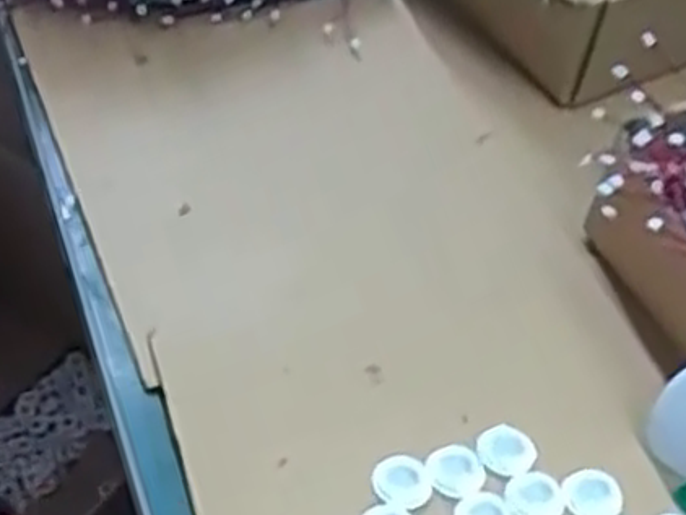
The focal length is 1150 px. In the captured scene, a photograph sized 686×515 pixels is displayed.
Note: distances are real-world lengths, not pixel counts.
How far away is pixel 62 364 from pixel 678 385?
962 mm

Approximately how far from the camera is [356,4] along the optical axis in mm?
671

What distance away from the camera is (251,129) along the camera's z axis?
60.2 cm

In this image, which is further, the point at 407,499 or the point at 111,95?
the point at 111,95

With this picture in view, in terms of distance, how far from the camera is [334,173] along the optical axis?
1.986 feet

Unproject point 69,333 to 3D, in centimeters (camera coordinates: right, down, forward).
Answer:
(-34.0, 9.5, 140.2)

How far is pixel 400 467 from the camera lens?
1.516 feet

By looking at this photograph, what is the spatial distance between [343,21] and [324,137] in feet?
0.260

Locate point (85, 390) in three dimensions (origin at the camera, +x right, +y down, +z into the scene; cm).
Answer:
(-29.6, 15.3, 129.8)

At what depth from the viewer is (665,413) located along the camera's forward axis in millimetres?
472

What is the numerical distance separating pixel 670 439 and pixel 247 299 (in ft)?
0.650

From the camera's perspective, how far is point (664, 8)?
61.8 centimetres

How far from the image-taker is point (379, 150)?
2.025ft

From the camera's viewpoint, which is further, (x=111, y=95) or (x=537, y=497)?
(x=111, y=95)

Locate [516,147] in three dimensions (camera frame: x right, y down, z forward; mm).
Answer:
(92, -59, 632)

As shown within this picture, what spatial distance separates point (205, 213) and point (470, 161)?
153mm

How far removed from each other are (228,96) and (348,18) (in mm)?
91

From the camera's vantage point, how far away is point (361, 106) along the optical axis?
0.632m

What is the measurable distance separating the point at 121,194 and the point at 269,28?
0.162 m

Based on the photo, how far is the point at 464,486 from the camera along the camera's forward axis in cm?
46.6
